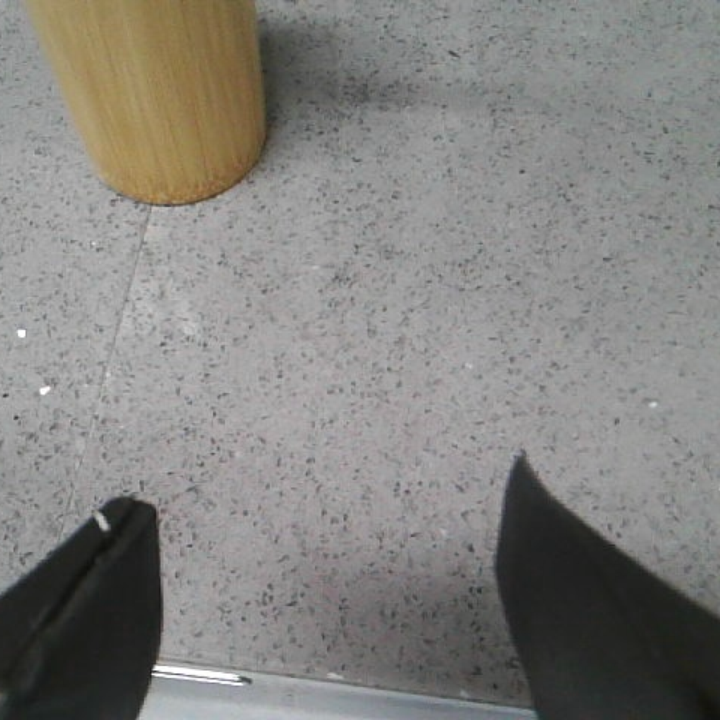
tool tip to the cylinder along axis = 6.9 in.
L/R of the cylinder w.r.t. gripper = Left.
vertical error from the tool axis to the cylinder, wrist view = Up 2.6 in.
